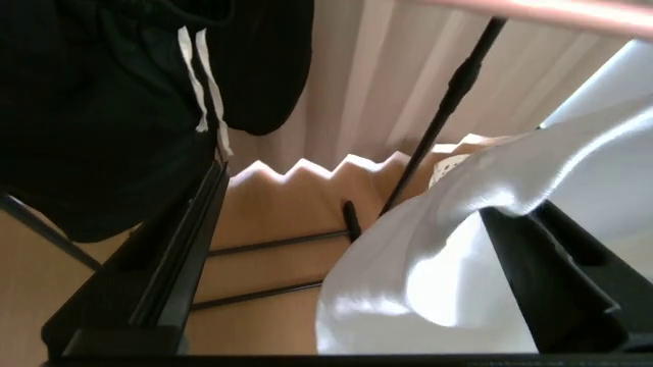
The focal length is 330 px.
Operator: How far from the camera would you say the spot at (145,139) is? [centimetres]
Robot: 35.3 cm
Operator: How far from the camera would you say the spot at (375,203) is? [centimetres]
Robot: 132.5 cm
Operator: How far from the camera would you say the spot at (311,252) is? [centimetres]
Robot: 117.5 cm
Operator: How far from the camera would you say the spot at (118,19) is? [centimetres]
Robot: 27.9 cm
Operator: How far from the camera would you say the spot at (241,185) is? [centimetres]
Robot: 130.7 cm
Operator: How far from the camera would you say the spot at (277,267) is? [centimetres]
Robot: 112.6 cm
